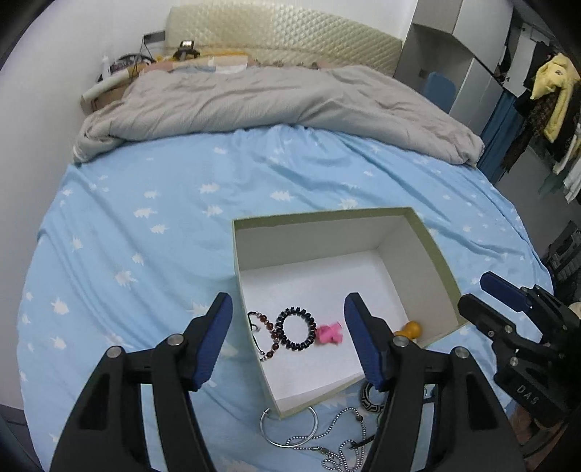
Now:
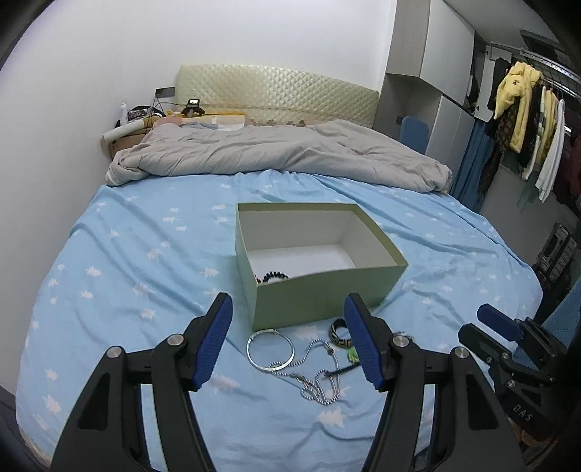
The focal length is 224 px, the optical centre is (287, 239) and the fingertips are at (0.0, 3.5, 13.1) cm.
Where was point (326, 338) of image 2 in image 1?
[355, 403]
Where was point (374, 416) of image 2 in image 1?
out of view
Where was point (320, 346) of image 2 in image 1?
[348, 414]
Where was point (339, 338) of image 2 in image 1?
[372, 405]
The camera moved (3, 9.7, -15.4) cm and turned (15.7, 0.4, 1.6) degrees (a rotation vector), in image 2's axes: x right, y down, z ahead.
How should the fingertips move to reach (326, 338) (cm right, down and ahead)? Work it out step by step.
Match in image 1: (355, 403)
Lens distortion: too large to triangulate
Depth by eye ~ 30.2 cm
Right of the camera ~ 5.7 cm
Down from the camera ~ 14.6 cm
From the fingertips = (right, down, depth) - fingertips = (5.7, 14.6, 30.2) - (0.0, 3.5, 13.1) = (5.7, 11.1, 17.1) cm
Between the fingers? no
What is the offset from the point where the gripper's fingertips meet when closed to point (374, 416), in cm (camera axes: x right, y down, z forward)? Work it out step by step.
Match in image 1: out of view, so can't triangulate
Depth by eye ~ 20.1 cm
Right of the camera ~ 11.0 cm
Down from the camera ~ 22.6 cm
From the fingertips = (right, down, depth) - fingertips = (11.0, 22.6, 20.1) - (0.0, 3.5, 13.1) = (11.0, 19.1, 7.0) cm
Between the fingers? no
